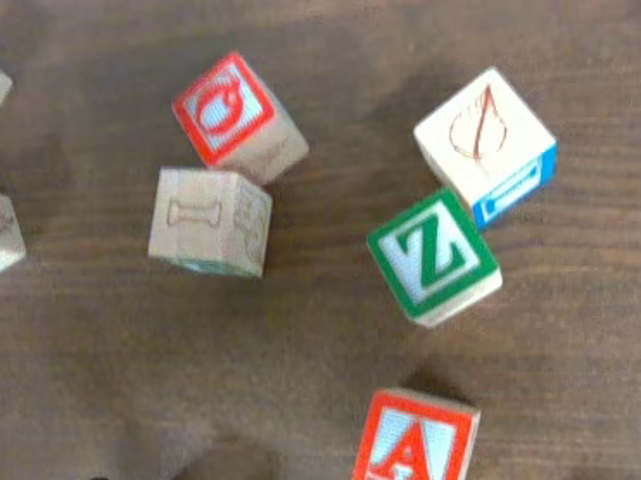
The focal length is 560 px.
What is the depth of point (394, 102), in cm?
20.8
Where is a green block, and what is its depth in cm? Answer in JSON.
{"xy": [437, 265], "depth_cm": 16.5}
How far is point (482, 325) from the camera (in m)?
0.19
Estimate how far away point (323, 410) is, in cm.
20.2
